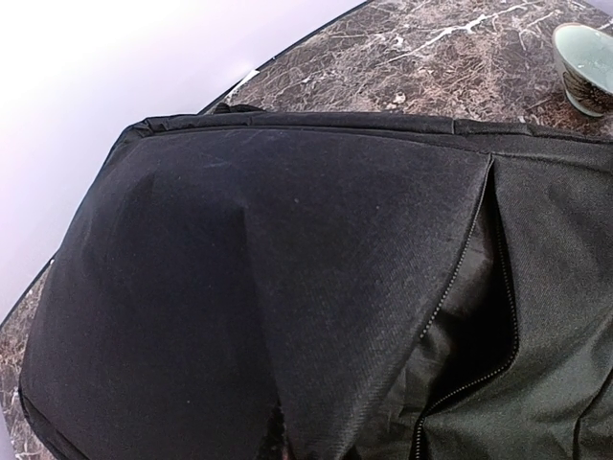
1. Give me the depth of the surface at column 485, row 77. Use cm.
28.9 cm.
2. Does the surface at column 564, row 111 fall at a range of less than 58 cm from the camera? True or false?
True.
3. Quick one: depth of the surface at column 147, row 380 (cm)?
12.7 cm.
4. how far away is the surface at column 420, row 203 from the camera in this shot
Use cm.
11.6 cm.
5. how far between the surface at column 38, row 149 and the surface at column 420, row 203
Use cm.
39.3 cm.
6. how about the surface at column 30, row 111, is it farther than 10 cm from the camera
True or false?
True.
